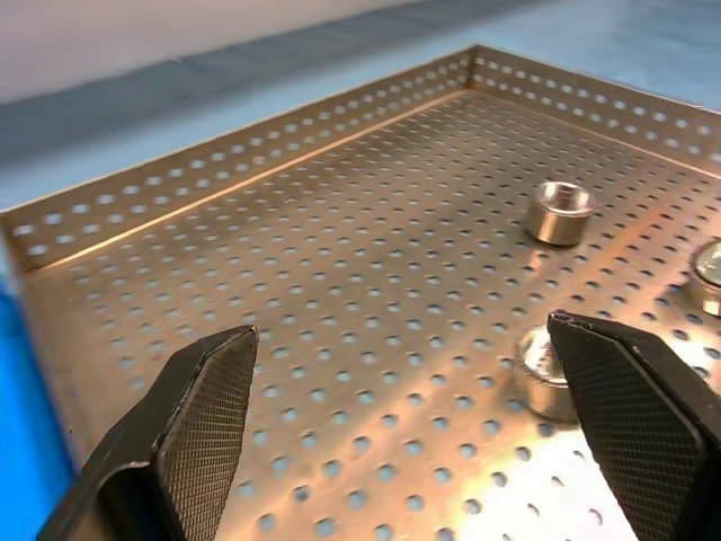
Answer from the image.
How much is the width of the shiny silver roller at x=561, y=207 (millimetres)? approximately 34 mm
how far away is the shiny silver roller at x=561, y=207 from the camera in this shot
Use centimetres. approximately 27.5 cm
